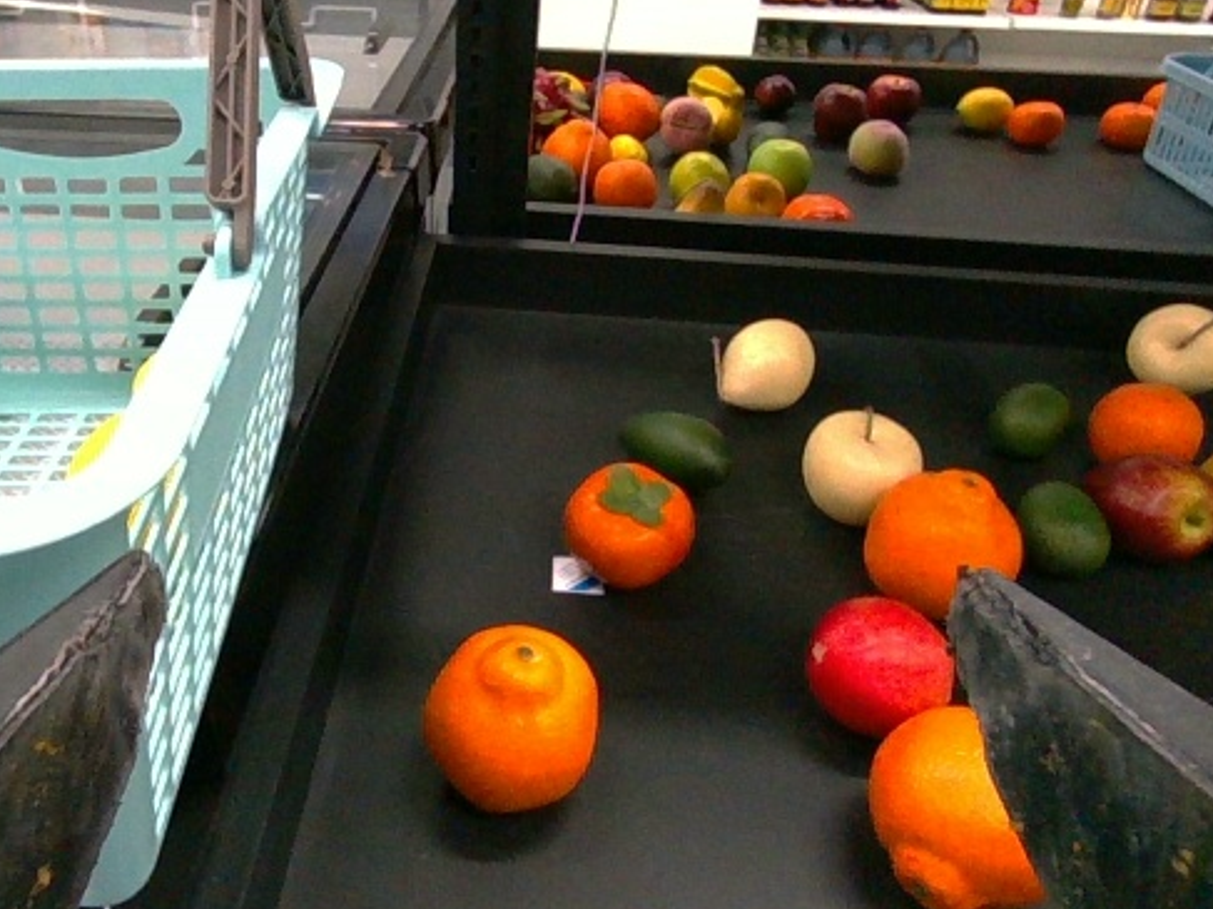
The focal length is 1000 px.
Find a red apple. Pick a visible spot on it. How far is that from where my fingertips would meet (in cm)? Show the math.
Where the fingertips would meet: at (554, 592), depth ≈ 10.2 cm
Red apple: at (1161, 509), depth ≈ 69.2 cm
Forward = object depth - fingertip depth = 69.2 - 10.2 = 59.0 cm
Right of the fingertips ≈ 48.0 cm
Down from the fingertips ≈ 6.7 cm
Straight-line distance = sqrt(forward^2 + right^2 + down^2) = sqrt(59.0^2 + 48.0^2 + 6.7^2) = 76.4 cm
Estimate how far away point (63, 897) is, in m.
0.083
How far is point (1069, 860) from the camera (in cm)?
8.4
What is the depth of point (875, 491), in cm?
70.2
